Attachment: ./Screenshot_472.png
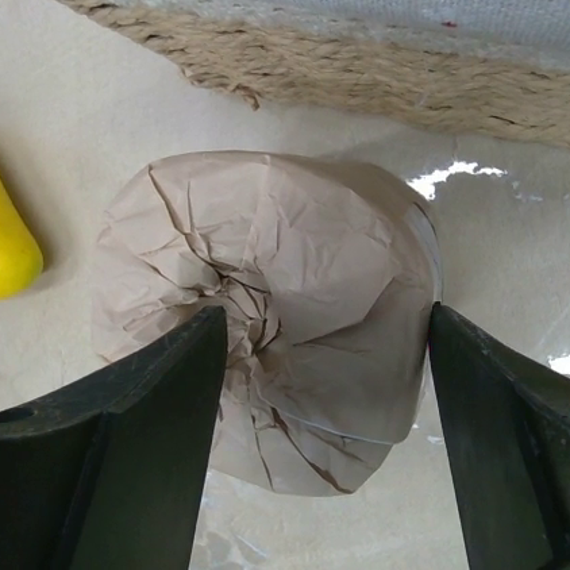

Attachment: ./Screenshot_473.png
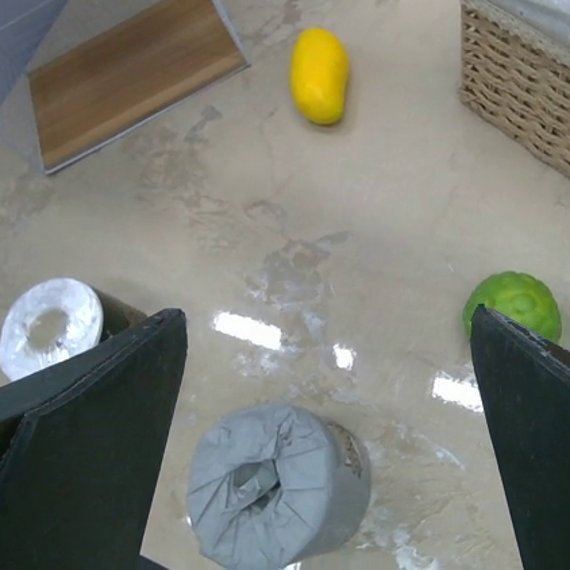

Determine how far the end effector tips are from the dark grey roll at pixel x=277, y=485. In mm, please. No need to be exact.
It's 253 mm.
